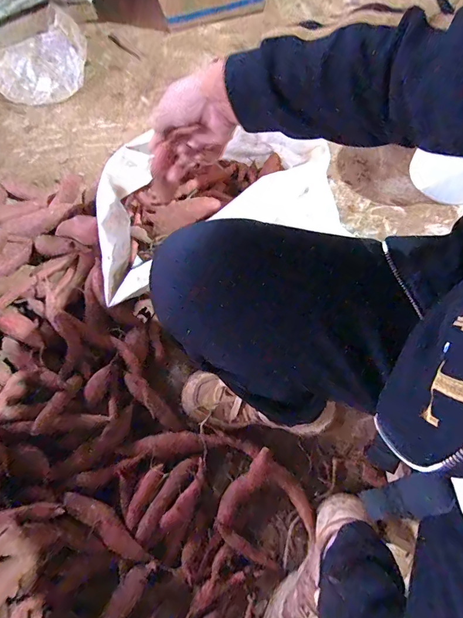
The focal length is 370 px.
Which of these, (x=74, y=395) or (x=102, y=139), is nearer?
(x=74, y=395)

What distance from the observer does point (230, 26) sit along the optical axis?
105.3 centimetres

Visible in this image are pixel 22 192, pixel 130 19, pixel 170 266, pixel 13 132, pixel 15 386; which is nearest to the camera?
pixel 170 266

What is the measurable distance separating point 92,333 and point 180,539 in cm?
36.9

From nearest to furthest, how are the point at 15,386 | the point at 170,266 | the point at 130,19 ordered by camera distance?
1. the point at 170,266
2. the point at 15,386
3. the point at 130,19

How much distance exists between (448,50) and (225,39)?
42.09 inches

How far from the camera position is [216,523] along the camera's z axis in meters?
0.600

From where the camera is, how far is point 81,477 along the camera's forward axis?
1.948 feet

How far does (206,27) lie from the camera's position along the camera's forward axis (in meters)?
1.061

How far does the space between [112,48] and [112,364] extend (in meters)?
0.931

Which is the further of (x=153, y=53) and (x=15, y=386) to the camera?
(x=153, y=53)

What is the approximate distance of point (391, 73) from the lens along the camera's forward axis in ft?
0.836

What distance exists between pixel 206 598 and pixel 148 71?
3.916ft

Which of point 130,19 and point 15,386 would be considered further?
point 130,19

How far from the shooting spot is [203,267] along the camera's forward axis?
325 millimetres

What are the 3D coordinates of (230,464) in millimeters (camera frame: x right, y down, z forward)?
(0, 260, 635)

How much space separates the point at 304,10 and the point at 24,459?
52.94 inches

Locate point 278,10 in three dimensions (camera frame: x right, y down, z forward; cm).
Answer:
(13.9, -88.1, 106.8)

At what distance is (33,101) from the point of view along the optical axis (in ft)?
3.259

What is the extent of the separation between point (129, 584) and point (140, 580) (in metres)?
0.015

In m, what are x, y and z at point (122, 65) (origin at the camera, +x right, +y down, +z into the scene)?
(-0.305, -0.685, 1.045)

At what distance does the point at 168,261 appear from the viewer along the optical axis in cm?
32.0

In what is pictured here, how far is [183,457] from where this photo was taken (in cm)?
63.2
